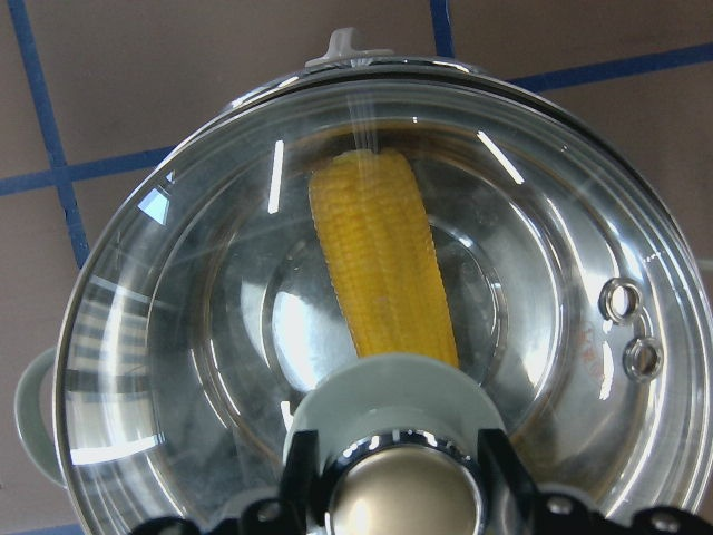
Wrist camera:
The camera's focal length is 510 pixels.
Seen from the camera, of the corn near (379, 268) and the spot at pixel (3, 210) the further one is the spot at pixel (3, 210).
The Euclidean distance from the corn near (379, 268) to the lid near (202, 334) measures 3.6 inches.
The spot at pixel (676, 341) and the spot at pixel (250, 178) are 6.9 inches apart.
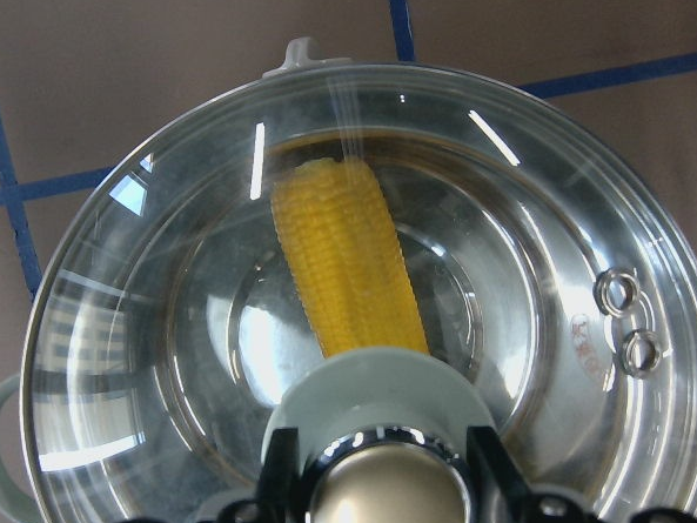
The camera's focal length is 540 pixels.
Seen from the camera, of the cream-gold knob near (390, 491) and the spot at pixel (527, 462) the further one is the spot at pixel (527, 462).
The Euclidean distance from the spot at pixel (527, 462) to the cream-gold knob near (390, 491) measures 6.0 inches.
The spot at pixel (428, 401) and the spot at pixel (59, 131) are 10.6 inches apart.
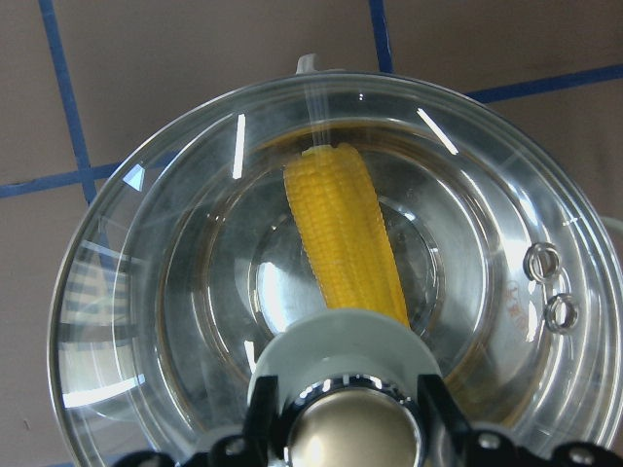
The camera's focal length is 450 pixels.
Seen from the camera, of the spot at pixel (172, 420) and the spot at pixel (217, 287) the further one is the spot at pixel (217, 287).
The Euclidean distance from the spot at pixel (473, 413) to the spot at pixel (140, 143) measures 11.6 inches.
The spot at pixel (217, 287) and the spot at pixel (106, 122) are 6.5 inches apart.
